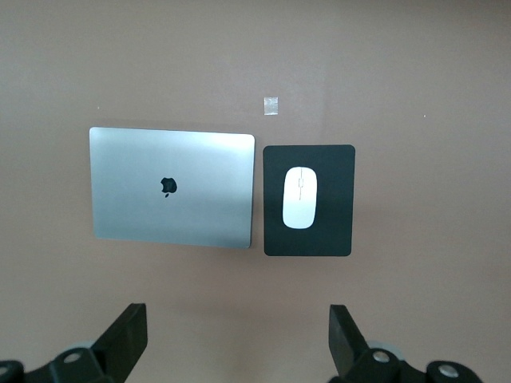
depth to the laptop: 57.1 centimeters
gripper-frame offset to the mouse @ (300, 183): 8.7 centimeters right, then 4.9 centimeters up, then 40.4 centimeters forward
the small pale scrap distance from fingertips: 44.2 centimeters
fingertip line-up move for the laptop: 14.7 centimeters left, then 4.1 centimeters up
